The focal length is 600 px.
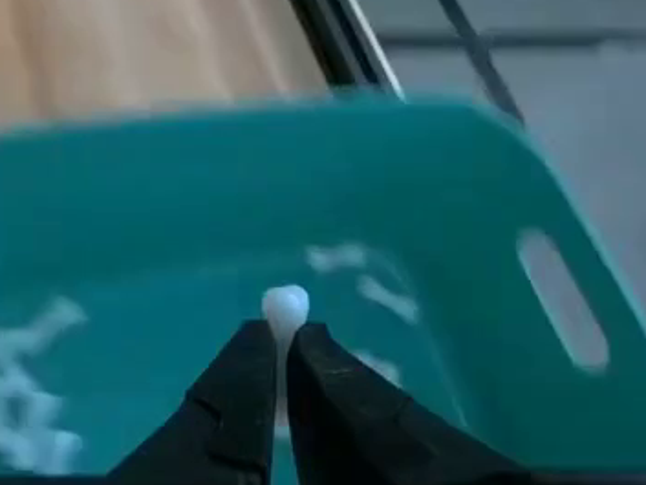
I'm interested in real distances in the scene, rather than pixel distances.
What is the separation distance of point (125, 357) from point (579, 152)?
5.651 feet

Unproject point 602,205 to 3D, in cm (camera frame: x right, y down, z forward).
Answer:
(70.8, -9.2, 165.3)

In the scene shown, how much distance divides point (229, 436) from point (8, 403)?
0.15 m

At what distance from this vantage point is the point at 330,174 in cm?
21.5

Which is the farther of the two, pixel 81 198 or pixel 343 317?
pixel 343 317

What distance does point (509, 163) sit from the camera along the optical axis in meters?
0.21

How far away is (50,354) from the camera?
0.19m

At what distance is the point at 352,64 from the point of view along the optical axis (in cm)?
30.2

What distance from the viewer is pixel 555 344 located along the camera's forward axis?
21.0 centimetres

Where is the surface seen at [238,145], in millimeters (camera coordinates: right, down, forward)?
(-26, -30, 183)

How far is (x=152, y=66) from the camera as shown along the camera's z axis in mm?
270

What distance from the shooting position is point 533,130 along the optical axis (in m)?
1.70

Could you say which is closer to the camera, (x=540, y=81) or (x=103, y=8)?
(x=103, y=8)

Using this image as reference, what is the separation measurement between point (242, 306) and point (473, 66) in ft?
5.47

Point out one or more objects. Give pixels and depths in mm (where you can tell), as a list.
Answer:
- teal bin (202, 204): 198 mm
- tiny white Halloween decoration (284, 310)

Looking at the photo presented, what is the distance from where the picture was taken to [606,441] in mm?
194

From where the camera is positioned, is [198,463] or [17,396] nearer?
[198,463]

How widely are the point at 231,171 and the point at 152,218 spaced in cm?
3.1
